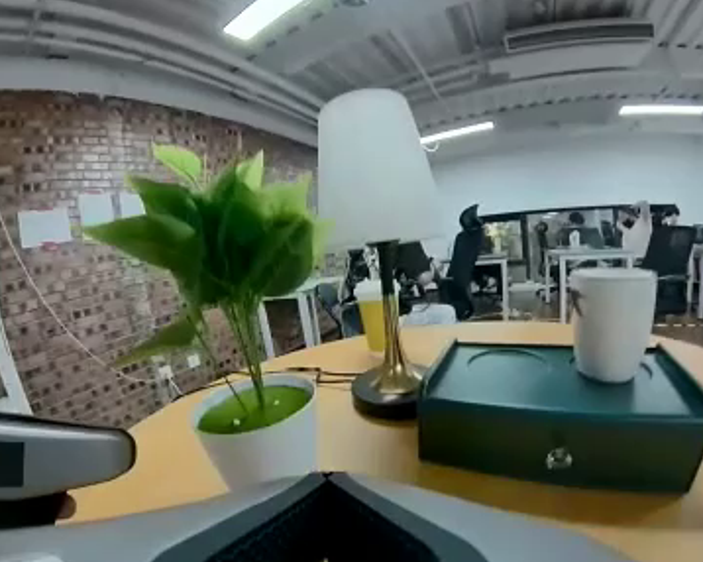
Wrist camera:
[request] Report the depth value at the point at x=592, y=205.
[reply] Approximately 3.90 m
[request] I want to know how far the point at x=114, y=138 is from the camera.
[reply] Approximately 1.60 m
[request] Which one is less deep in the scene, the point at x=472, y=270 or the point at x=295, y=221?
[reply] The point at x=295, y=221
